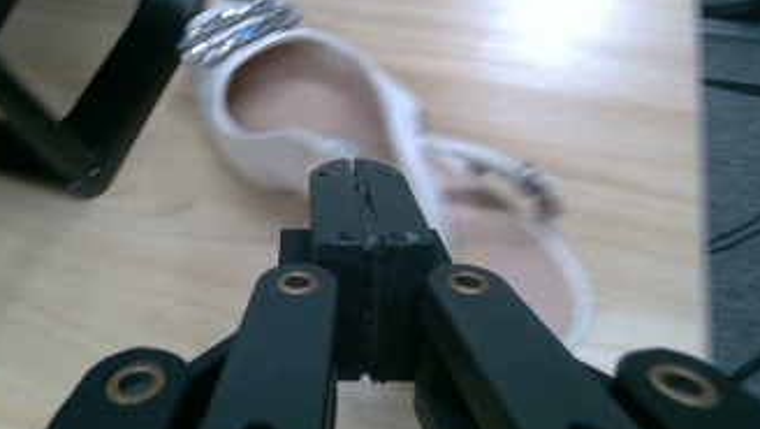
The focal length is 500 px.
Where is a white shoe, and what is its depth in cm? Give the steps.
Location: (304, 105)
Endpoints: (183, 38), (592, 297)
Span in pixels = √((592 − 183)² + (297 − 38)²) = 484 px
Physical span ≈ 21.2 cm
Distance = focal length × physical span / span in pixels = 500 × 21.2 / 484 = 21.9 cm
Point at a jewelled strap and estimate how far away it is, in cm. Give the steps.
Location: (212, 40)
Endpoints: (181, 55), (287, 4)
Span in pixels = √((287 − 181)² + (55 − 4)²) = 118 px
Physical span ≈ 5.7 cm
Distance = focal length × physical span / span in pixels = 500 × 5.7 / 118 = 24.2 cm
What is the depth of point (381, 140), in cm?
21.8
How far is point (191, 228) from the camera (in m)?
0.235
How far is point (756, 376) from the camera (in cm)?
77.5
